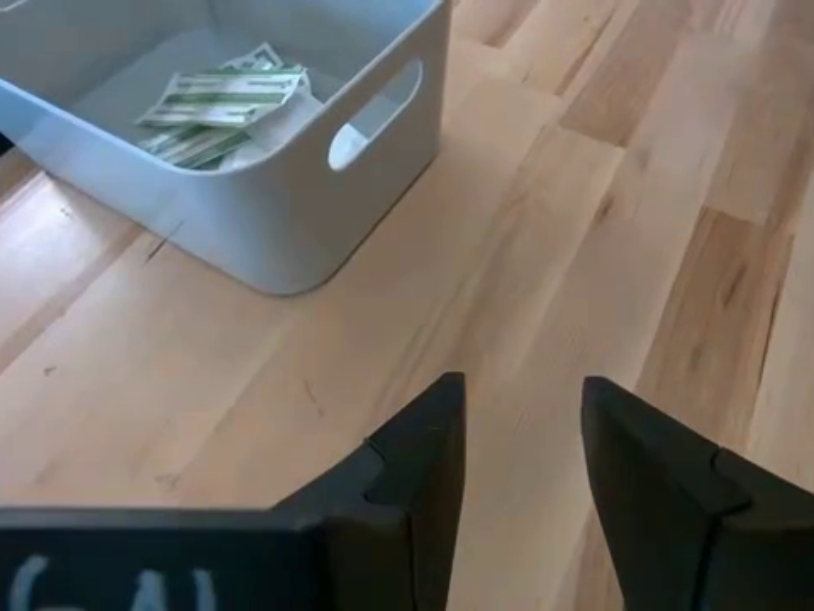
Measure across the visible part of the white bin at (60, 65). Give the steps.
Actual size ≈ 18.0 cm
Edges: (19, 147), (436, 147)
Size in the image = 436 - 19 = 417 px
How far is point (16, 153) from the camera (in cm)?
26.9
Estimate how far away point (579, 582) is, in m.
0.18
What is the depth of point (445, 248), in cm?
24.6
